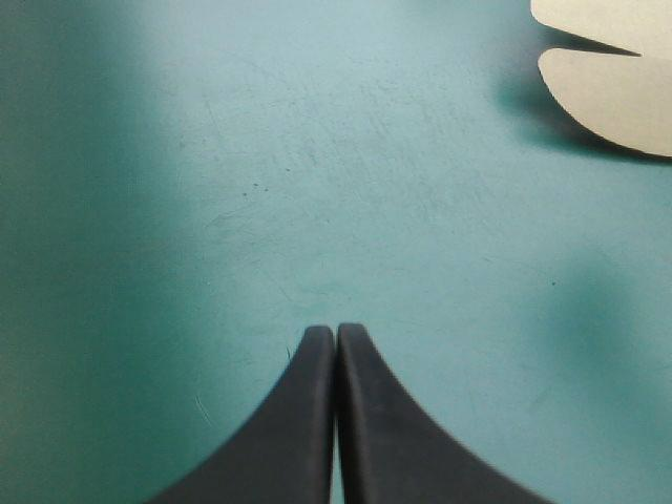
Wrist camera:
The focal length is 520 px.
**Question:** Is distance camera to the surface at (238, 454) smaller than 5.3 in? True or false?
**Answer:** true

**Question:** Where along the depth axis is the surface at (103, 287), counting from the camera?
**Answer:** Somewhere near 32.9 cm.

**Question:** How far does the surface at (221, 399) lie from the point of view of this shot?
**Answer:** Somewhere near 28.3 cm.

